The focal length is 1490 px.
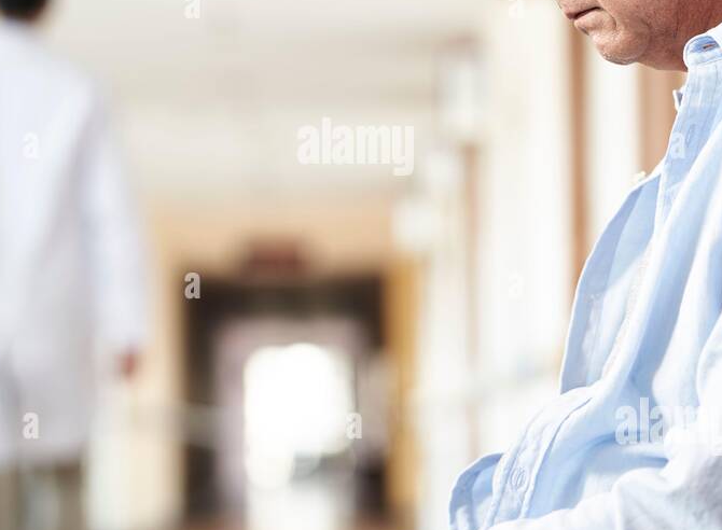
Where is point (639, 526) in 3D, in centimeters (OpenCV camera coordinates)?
(16, 15, 84)

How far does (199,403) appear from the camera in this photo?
1652 centimetres

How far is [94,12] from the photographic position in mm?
7193

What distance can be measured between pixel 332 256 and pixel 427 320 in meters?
3.99

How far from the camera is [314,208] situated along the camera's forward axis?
587 inches

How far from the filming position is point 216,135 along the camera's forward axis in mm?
10590

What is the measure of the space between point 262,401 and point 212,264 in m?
4.24

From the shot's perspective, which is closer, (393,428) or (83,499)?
(83,499)

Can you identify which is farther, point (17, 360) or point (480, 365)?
point (480, 365)

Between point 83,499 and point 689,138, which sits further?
point 83,499

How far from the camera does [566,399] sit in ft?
3.51

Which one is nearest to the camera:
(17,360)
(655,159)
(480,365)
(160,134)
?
(655,159)

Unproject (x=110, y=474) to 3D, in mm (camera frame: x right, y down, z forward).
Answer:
(-1798, 1502, 10753)

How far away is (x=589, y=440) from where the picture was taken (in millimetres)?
986

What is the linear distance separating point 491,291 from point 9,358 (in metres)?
3.87

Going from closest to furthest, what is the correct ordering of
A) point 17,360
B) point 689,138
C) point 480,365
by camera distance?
point 689,138
point 17,360
point 480,365

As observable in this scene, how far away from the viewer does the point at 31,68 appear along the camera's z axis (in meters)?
3.38

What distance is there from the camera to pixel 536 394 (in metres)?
4.92

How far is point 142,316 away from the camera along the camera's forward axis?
330 centimetres

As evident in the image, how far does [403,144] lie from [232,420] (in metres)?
16.1

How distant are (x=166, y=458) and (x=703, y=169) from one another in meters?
14.0

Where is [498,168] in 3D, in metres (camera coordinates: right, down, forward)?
(0.62, -0.43, 6.67)

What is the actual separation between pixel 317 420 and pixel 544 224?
1497cm
